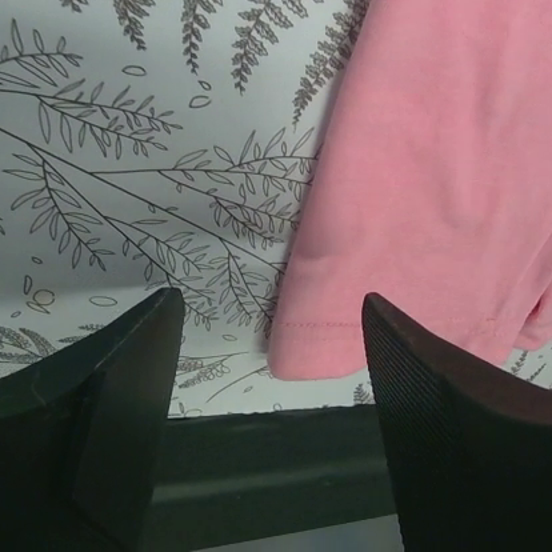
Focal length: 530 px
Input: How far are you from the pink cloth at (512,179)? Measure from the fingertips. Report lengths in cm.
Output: around 9.4 cm
